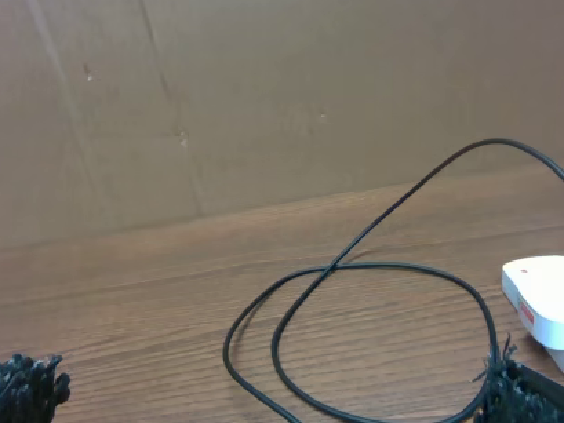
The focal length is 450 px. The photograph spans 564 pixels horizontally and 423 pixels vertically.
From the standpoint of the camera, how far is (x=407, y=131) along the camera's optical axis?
602 mm

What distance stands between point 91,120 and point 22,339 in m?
0.302

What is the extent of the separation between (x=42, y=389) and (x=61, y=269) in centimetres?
57.3

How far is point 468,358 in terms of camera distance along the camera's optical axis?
32.8 centimetres

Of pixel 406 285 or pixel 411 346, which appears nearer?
pixel 411 346

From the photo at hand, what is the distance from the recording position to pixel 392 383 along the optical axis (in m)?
0.321

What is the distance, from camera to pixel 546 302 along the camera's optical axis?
292 mm

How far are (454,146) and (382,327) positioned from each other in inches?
12.99

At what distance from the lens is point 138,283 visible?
52.3cm

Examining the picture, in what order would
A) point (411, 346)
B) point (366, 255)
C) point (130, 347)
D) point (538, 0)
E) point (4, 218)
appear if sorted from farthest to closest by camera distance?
point (4, 218) → point (538, 0) → point (366, 255) → point (130, 347) → point (411, 346)

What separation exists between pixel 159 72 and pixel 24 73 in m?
0.185

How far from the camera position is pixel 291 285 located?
0.458 metres

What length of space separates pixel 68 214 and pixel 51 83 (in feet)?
0.639

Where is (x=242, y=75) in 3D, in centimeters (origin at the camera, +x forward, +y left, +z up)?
(58.1, 5.2, 17.7)

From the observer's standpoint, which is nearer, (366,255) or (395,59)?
(366,255)

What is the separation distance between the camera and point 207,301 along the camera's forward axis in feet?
1.515

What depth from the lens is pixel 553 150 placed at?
1.980ft

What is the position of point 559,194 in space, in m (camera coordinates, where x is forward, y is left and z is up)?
(0.514, -0.316, 0.019)

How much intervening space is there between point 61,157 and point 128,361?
1.203 feet

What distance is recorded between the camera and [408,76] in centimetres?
57.3

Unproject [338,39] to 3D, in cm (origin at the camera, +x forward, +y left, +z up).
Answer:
(55.8, -7.0, 21.4)

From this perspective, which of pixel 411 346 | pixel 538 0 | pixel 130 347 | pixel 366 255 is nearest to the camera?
pixel 411 346

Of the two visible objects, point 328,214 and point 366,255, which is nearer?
point 366,255
